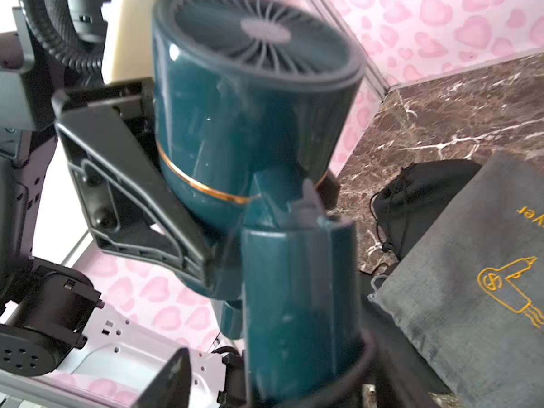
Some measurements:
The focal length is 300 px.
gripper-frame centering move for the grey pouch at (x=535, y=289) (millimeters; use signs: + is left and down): (-271, 146)
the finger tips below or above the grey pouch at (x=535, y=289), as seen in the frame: below
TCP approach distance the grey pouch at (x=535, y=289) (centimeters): 18.6
